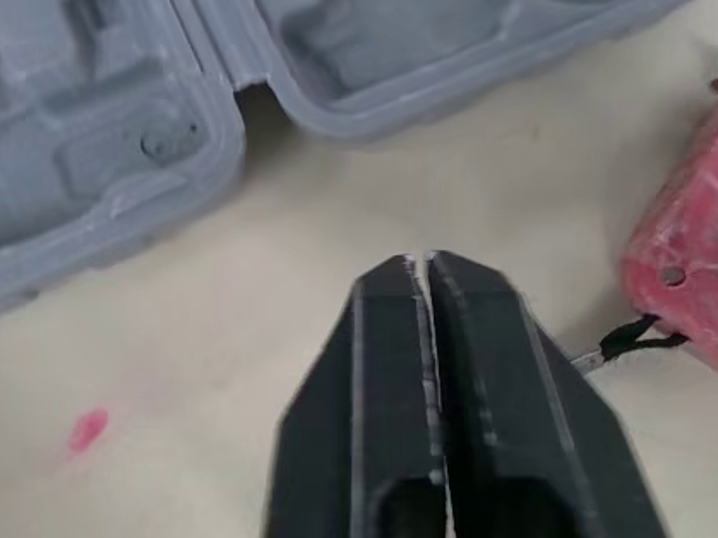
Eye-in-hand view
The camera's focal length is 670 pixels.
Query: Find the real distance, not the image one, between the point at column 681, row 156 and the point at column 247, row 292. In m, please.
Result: 0.105
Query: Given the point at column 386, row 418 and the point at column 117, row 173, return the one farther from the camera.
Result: point at column 117, row 173
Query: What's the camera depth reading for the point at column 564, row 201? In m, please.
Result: 0.154
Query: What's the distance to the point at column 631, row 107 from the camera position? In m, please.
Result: 0.158
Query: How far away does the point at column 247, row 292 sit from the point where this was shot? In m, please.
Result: 0.147
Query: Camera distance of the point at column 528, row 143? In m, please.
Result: 0.156
